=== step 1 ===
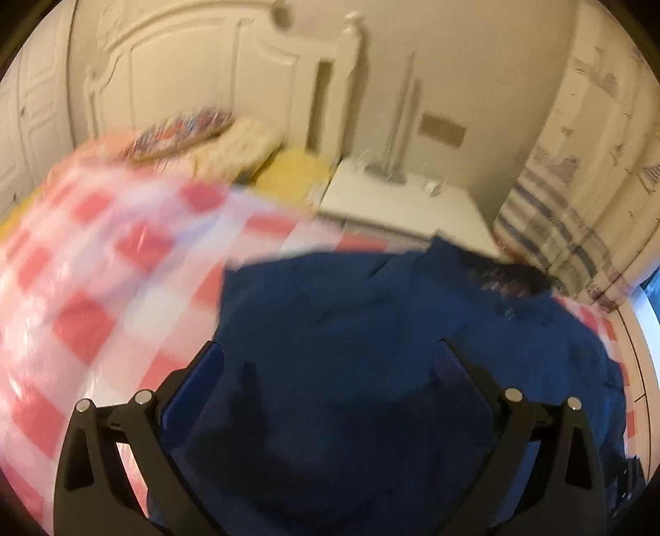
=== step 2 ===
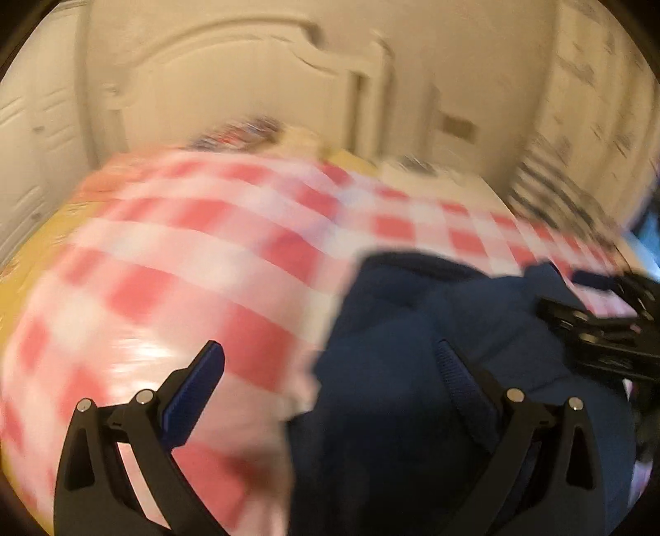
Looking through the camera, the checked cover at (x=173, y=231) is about 22.2 centimetres away.
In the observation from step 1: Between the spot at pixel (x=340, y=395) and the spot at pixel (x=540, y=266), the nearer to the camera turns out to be the spot at pixel (x=340, y=395).
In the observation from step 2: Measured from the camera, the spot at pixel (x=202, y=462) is 10.9 centimetres away.
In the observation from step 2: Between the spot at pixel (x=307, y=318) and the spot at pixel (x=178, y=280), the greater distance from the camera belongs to the spot at pixel (x=307, y=318).
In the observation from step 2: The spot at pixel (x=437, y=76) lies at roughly 75.5 centimetres from the camera.
